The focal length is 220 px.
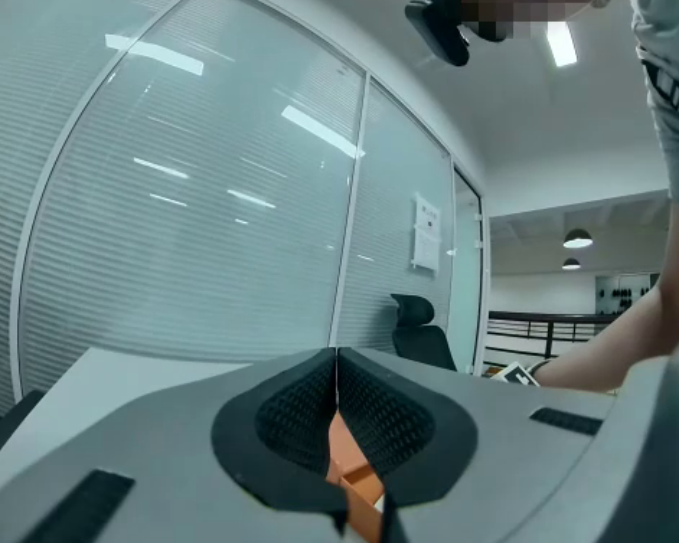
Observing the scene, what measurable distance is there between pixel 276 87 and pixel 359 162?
57.2 cm

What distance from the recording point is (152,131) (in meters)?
0.503

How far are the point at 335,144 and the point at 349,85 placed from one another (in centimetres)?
50.8

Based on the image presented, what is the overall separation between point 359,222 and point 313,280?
0.395 meters

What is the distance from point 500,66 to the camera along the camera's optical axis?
1.577m

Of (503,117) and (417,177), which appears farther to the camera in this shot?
(503,117)

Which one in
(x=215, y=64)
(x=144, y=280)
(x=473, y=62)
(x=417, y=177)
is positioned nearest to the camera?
(x=144, y=280)

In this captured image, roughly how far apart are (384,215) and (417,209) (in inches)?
15.11

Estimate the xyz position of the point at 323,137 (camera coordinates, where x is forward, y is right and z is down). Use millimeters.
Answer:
(938, -77, -653)

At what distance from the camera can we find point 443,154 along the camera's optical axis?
1.798 meters

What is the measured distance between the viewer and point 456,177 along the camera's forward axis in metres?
2.073

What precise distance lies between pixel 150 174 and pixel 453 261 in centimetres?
207.7

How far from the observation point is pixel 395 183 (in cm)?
128.7

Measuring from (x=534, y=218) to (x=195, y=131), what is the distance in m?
3.696

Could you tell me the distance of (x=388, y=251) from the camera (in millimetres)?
1232

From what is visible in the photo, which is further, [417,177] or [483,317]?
[483,317]

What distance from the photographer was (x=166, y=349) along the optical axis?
575 mm

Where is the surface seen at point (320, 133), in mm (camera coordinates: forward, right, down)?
(928, -91, -673)

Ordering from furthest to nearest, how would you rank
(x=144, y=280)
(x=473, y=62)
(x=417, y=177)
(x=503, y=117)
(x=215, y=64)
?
(x=503, y=117)
(x=473, y=62)
(x=417, y=177)
(x=215, y=64)
(x=144, y=280)

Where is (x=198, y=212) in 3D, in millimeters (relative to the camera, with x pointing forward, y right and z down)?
(631, -474, -188)

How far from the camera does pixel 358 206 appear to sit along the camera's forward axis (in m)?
1.075

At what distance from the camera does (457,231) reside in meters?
1.978

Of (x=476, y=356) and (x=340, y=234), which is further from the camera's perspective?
(x=476, y=356)
